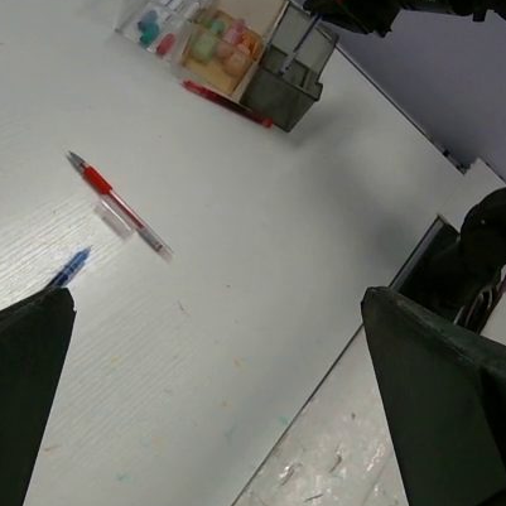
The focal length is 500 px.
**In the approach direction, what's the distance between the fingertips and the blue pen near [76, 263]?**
6.3 in

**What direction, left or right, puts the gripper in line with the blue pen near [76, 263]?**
left

